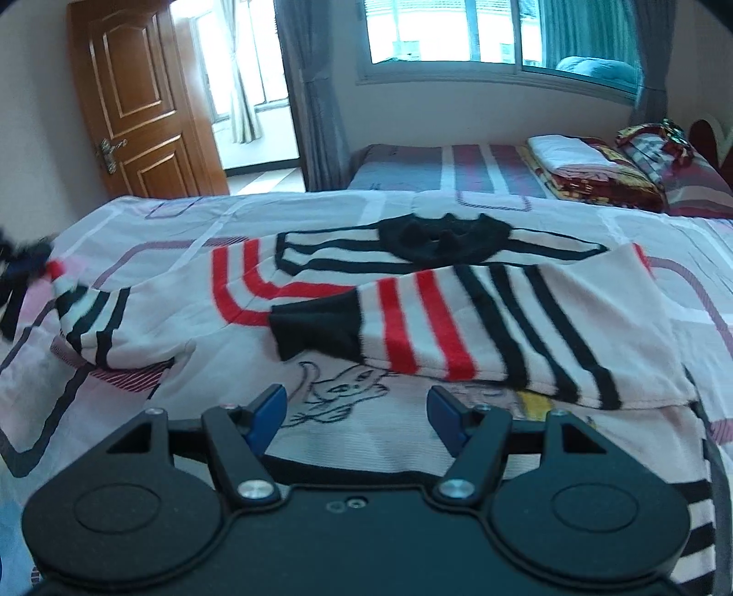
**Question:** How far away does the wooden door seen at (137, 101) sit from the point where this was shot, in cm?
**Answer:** About 130.0 centimetres

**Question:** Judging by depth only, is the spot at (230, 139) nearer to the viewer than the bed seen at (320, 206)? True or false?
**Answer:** False

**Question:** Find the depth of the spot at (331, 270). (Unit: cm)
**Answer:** About 33.5 centimetres

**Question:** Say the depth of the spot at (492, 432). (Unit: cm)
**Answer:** About 7.9 centimetres

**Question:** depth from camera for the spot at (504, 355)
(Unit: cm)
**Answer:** About 21.5 centimetres

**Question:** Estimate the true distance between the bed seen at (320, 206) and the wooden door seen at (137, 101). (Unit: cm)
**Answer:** About 175.3 centimetres

